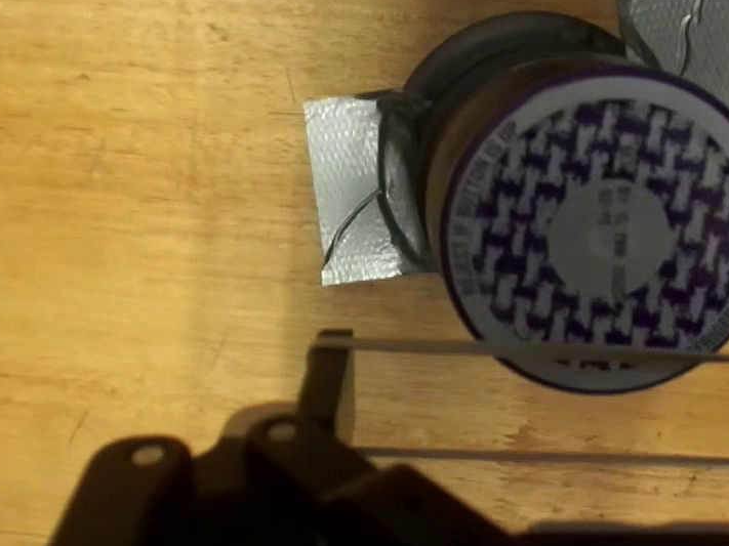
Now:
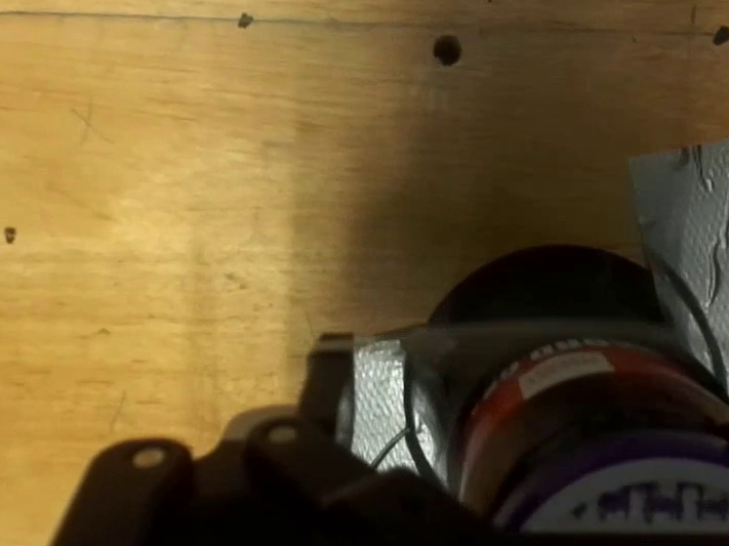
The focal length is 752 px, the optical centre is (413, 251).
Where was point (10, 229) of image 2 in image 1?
out of view
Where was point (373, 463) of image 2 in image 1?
[344, 221]
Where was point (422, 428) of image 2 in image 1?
[394, 187]
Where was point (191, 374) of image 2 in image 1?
[170, 125]
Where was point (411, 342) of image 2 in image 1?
[387, 104]
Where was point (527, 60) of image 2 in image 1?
out of view
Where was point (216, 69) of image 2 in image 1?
out of view
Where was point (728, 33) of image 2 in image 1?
out of view
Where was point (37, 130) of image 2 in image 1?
out of view
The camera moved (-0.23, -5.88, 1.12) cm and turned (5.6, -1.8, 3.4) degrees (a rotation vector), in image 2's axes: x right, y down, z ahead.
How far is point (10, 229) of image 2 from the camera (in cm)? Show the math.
Match in image 1: out of view, so can't triangulate
Depth by eye ≈ 26.9 cm
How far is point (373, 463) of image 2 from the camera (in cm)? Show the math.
Match in image 1: (344, 221)
Lens distortion: small
Without the rotation = (344, 221) rotated by (-5.6, 1.8, -3.4) degrees = (368, 298)
Parallax in y = 298 − 463 = -165 px
Pixels from centre = 298 − 251 = 47 px
Depth = (focal length × move down − pixels from centre × move ahead) / parallax = (752 × (-5.88) − 47 × 1.12) / (-165) = (-4421.76 − 52.64) / (-165) = -4474.4 / (-165) = 27.1 cm
